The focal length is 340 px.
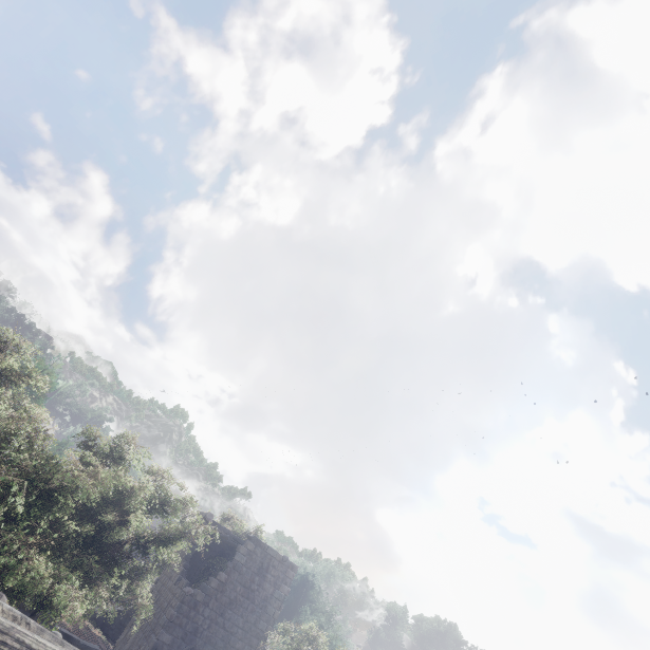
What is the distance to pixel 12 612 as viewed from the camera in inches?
141

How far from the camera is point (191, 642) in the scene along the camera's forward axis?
18.0 meters

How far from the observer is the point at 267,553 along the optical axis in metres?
21.8

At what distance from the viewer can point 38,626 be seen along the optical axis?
3.72 meters

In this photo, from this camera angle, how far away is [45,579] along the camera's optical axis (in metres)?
7.35

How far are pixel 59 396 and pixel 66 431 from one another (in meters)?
15.0

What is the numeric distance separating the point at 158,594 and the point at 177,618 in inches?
162

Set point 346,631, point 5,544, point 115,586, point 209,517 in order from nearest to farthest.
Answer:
point 5,544
point 115,586
point 209,517
point 346,631

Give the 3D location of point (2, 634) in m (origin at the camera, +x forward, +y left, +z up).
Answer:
(3.20, 3.08, -2.96)

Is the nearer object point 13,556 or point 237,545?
point 13,556

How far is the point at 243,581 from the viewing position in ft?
67.0

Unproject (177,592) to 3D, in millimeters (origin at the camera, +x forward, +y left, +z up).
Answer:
(19377, 8547, -15436)

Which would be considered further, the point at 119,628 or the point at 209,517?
the point at 119,628

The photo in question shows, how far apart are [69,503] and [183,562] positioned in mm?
16239

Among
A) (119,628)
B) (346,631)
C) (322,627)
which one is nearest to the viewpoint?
(119,628)

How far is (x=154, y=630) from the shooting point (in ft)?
59.6

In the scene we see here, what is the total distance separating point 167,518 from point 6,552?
724cm

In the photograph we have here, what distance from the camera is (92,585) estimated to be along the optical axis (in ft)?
36.0

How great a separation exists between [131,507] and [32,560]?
394 cm

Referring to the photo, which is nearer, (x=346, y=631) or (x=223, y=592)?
(x=223, y=592)

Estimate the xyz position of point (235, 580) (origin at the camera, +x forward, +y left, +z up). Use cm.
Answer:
(2018, 541, -1536)

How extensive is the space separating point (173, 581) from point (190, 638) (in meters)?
3.34

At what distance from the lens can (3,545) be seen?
24.8ft
